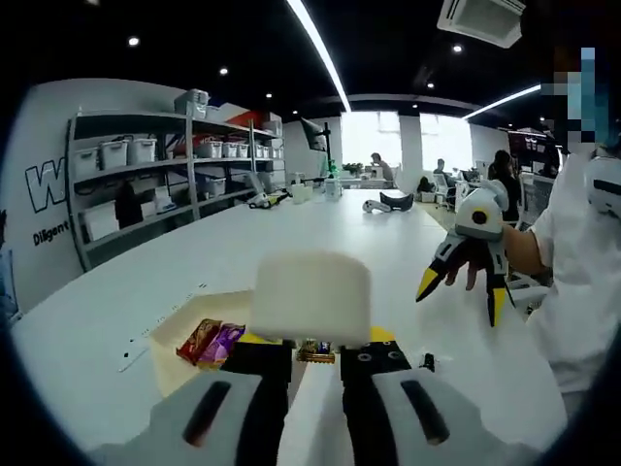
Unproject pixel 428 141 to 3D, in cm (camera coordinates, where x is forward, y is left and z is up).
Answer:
(462.0, -312.1, 252.4)

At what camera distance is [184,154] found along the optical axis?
6.826 feet

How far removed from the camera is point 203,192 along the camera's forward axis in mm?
2459

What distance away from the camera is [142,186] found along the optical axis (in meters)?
1.788

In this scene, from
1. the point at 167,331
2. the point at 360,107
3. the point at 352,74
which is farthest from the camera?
the point at 360,107

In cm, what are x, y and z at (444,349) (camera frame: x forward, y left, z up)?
(18.8, -16.2, -14.5)

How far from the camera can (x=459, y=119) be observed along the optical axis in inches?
163.01

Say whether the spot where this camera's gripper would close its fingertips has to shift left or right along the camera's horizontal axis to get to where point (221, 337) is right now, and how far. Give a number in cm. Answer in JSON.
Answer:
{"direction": "left", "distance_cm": 11.3}

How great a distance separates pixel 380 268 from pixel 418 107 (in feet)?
18.930

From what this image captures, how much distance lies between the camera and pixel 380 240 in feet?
1.871

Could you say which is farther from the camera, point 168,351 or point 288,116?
point 288,116

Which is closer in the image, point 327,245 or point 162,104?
point 327,245

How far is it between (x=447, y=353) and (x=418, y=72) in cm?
438.8

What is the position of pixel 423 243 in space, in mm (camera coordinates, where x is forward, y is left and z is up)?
(524, -307, -29)

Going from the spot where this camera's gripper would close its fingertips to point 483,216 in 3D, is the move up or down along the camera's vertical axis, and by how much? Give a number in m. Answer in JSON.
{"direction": "up", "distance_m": 0.072}

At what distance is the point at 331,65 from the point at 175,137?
7.926 feet

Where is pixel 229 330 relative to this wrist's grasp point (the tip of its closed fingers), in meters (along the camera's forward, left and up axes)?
(0.103, 0.108, -0.076)

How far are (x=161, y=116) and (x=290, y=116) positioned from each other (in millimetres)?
4184

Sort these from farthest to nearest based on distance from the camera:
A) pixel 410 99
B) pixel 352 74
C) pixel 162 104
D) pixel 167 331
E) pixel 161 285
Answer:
pixel 410 99
pixel 352 74
pixel 162 104
pixel 161 285
pixel 167 331

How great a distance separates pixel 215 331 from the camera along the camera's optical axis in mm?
224

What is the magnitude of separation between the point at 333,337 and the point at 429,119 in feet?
20.609

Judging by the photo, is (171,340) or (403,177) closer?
(171,340)

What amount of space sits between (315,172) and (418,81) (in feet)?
11.291

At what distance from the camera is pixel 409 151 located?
4.846 meters

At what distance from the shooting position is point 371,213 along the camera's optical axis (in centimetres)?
90.2

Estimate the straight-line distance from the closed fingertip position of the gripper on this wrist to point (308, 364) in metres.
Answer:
0.126

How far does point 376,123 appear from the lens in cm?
489.0
